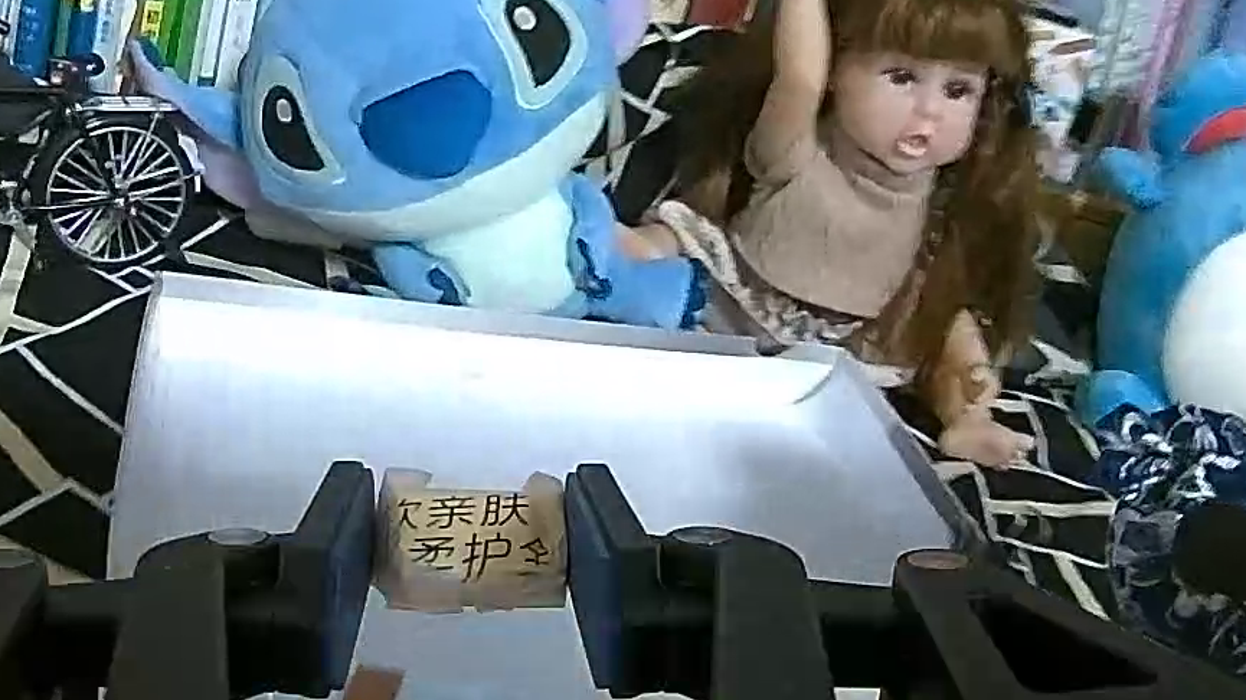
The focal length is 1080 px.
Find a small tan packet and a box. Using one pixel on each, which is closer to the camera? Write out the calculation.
Small tan packet: pixel (471, 556), depth ≈ 13.4 cm
Box: pixel (628, 432), depth ≈ 41.7 cm
Depths: 13.4 < 41.7
Answer: small tan packet
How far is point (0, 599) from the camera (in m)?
0.08
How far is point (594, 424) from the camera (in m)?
0.42
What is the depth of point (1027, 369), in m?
0.54
